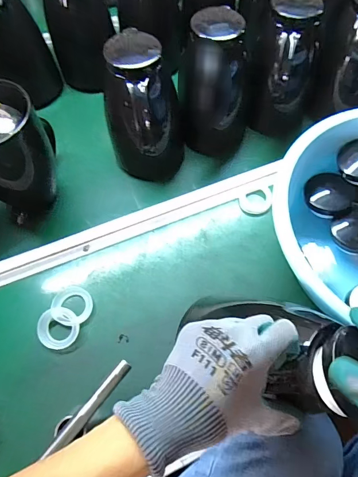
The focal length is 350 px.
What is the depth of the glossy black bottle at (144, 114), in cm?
58.4
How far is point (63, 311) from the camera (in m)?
0.528
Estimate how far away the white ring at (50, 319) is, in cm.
51.3
